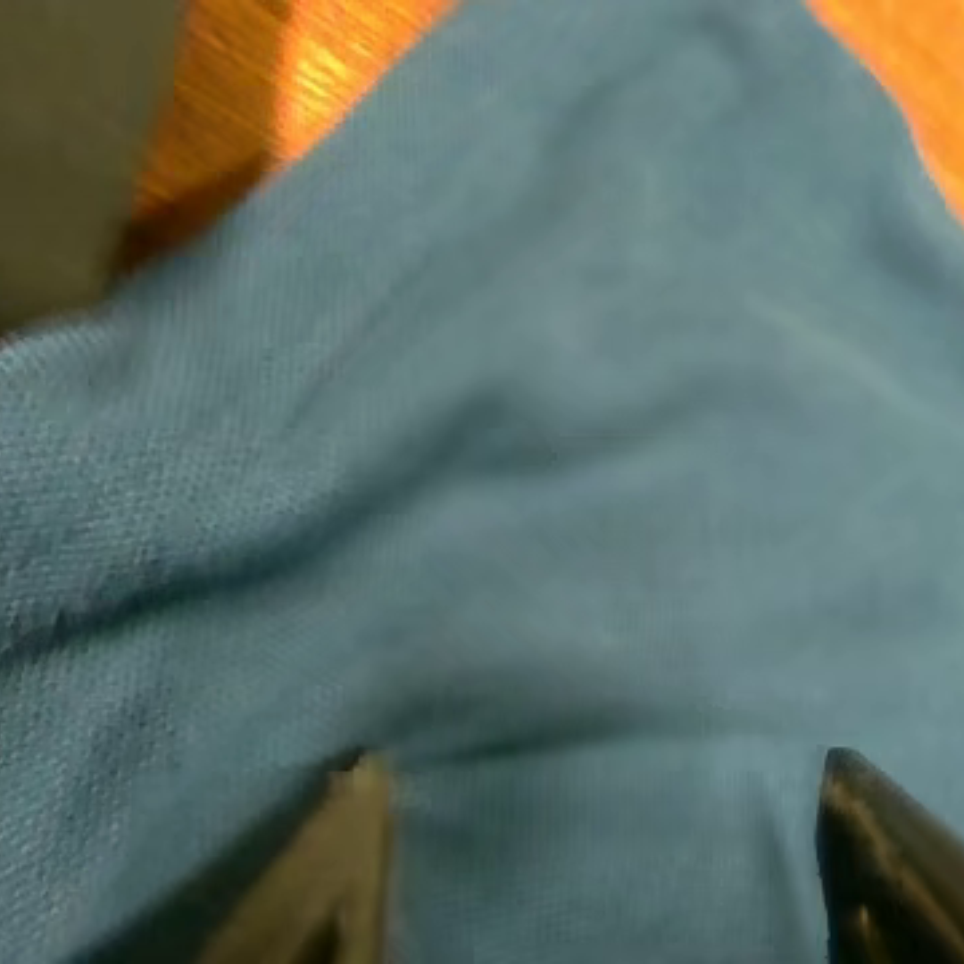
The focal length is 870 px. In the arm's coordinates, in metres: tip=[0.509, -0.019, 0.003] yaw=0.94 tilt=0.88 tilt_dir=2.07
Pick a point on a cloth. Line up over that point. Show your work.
Cloth: at (587, 477)
Spot straight below the gripper: (534, 787)
Error right in the image ≈ 0.006 m
Error up in the image ≈ 0.041 m
Image right, in the arm's axes = (cos(yaw), sin(yaw)) = (cos(0.94), sin(0.94)) = (0.590, 0.808)
Image up, in the arm's axes = (-sin(yaw), cos(yaw)) = (-0.808, 0.590)
Move = error right × image right + error up × image up = 0.006 × (0.590, 0.808) + 0.041 × (-0.808, 0.590) = (-0.030, 0.029) m
Goal = tip + move = (0.509, -0.019) + (-0.030, 0.029) = (0.479, 0.010) m
Length of the move = √((-0.030)² + 0.029²) = 0.042 m
Lined up to begin with (within 0.02 m)? 0.042 ≥ 0.02, so no
